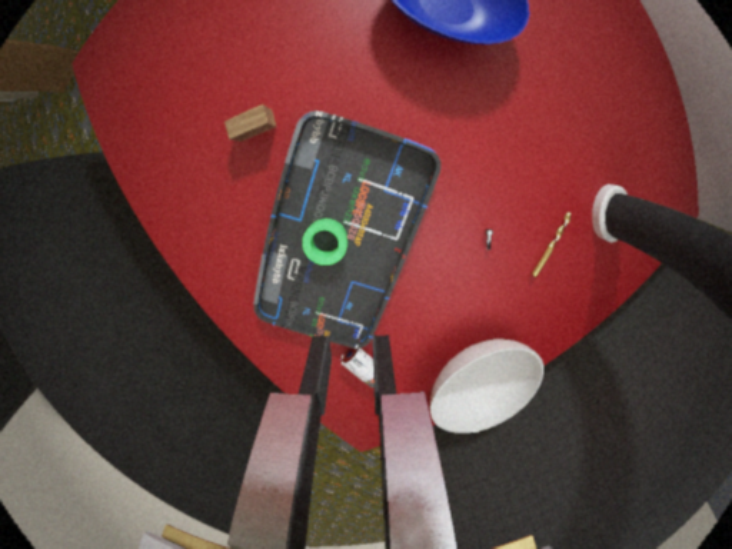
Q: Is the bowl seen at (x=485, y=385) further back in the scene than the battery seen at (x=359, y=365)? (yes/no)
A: yes
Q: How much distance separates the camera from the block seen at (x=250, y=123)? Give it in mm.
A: 226 millimetres
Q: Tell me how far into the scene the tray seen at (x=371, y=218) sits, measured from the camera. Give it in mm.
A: 297 millimetres
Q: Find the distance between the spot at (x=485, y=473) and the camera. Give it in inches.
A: 15.3 inches
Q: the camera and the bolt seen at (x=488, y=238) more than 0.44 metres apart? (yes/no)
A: no
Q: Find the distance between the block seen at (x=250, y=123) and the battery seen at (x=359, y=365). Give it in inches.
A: 12.5 inches
